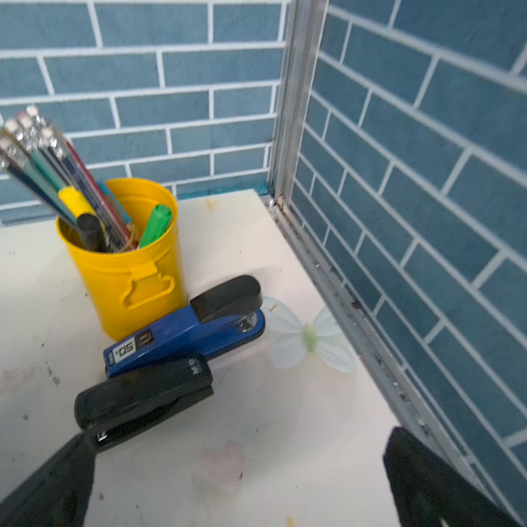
If the gripper's shell got scuffed by the black stapler at pixel x=143, y=394, which side, left or right in the camera's view, would the scuff least likely be on? -> Right.
To hold on to the yellow cup at pixel x=134, y=278 with a single half-width crop, which side should I cut away, right or left? -> Right.
Would the yellow cup at pixel x=134, y=278 mostly fit inside a crop of the image's left half? -> Yes.
If a right-to-left scan line sweeps across the photo, does it pass the gripper after or before the green marker at pixel x=155, y=222? -> Before.
Suppose the image is mirrored top-to-bottom; is the blue stapler at pixel x=185, y=333 then positioned lower in it than the green marker at pixel x=155, y=222? -> No.
The green marker at pixel x=155, y=222 would end up on which side, left or right, if the picture were turned through 180°? -> Right.
